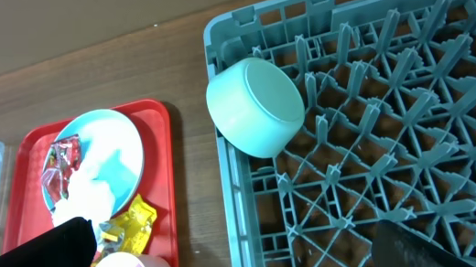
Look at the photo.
Input: For the light blue round plate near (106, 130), what's the left/right correction for the gripper (centimeters)? Round it. Don't use digits.
Output: left: twenty-one centimetres
Input: 70 centimetres forward along the gripper axis — would that still leave it short of the light blue round plate?
Output: no
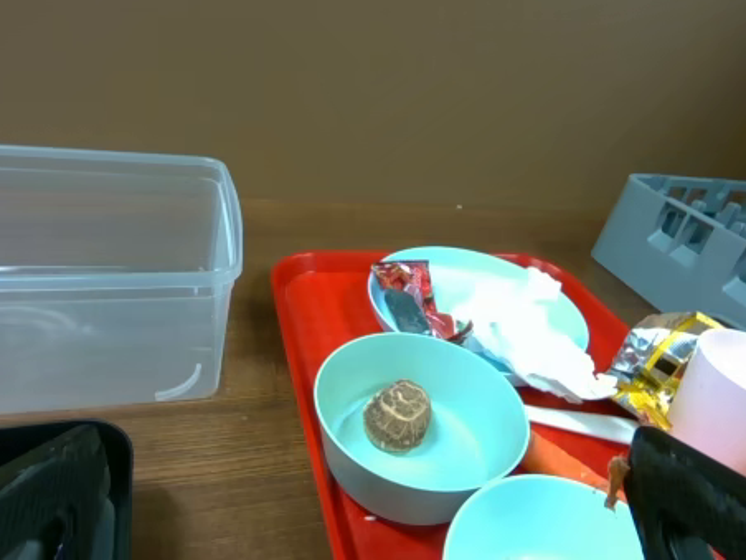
Input: For the yellow wrapper, what's the left/right correction for the gripper (centimeters)? Round it. Don't use digits.
Output: right: twenty centimetres
Input: 10 centimetres forward along the gripper axis — would that still leave it short of the white tissue?
Output: yes
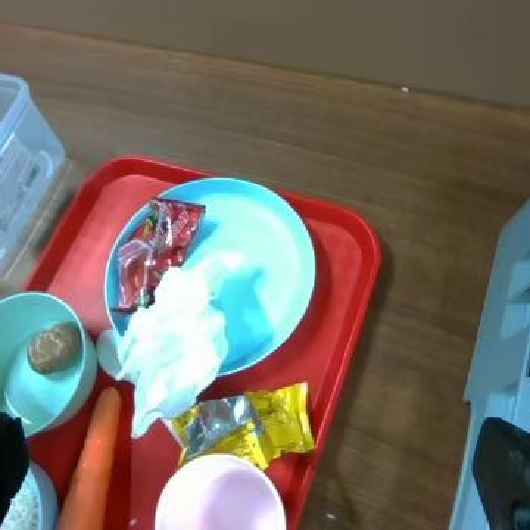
Input: For the yellow wrapper near (277, 405), what's the left/right correction for the gripper (centimeters)? Round it. Don't use digits.
Output: right: two centimetres
Input: 30 centimetres forward along the gripper axis — would that still leave it short of the yellow wrapper near (277, 405)?
Output: no
